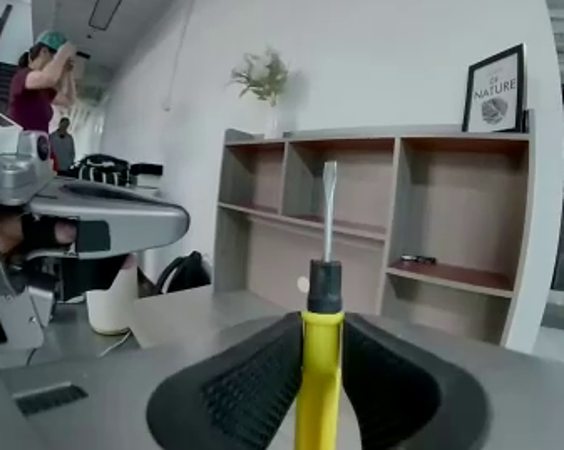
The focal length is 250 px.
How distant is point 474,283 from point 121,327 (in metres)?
1.590

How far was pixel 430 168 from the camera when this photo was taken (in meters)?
0.533

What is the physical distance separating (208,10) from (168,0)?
1304 millimetres

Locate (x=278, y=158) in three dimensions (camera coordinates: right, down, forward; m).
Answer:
(-0.015, -0.238, 0.882)

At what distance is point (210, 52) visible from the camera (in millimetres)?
1254

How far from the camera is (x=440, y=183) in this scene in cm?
52.1

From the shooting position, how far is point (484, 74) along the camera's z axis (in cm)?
39.0

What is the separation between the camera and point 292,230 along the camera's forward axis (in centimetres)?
86.1

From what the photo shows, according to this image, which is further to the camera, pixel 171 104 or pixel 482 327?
pixel 171 104

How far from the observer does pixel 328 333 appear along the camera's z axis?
0.374ft

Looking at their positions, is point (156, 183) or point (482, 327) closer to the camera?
point (482, 327)

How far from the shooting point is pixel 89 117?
404.9 centimetres

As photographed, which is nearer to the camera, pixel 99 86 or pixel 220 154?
pixel 220 154

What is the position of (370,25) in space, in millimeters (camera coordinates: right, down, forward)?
(260, -616, 602)

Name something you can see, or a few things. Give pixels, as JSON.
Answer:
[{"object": "person", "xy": [51, 77]}, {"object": "yellow-handled screwdriver", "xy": [317, 402]}]

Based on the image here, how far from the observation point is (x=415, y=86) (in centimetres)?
53.7

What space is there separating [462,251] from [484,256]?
2.03 inches

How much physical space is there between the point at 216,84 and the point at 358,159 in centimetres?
93.3
